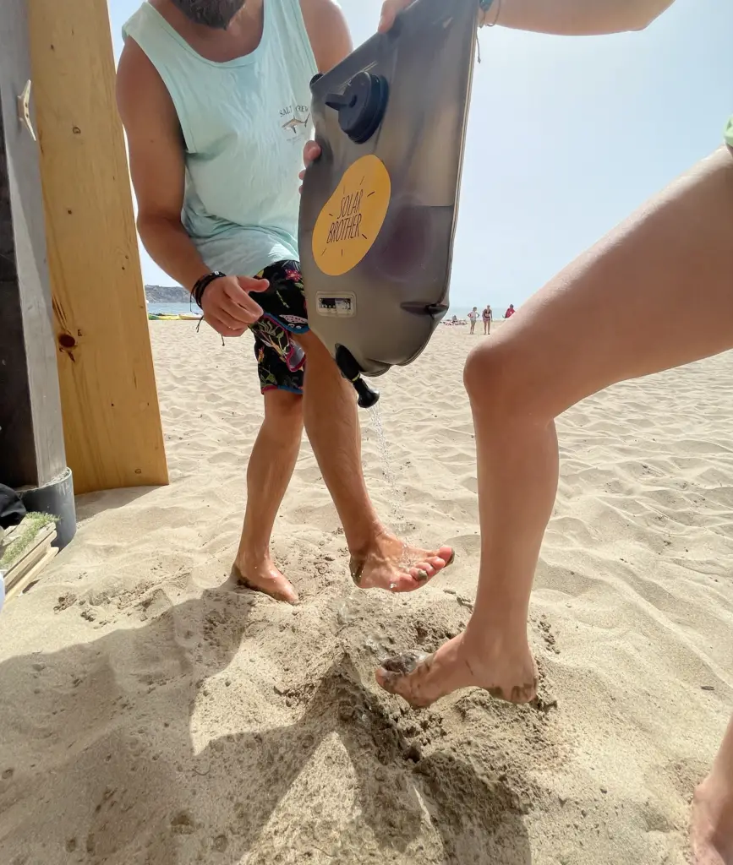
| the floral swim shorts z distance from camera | 125.6 centimetres |
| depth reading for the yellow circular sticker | 95.8 centimetres |
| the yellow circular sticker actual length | 16.6 centimetres |
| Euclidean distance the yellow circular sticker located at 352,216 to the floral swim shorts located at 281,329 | 34.0 centimetres |
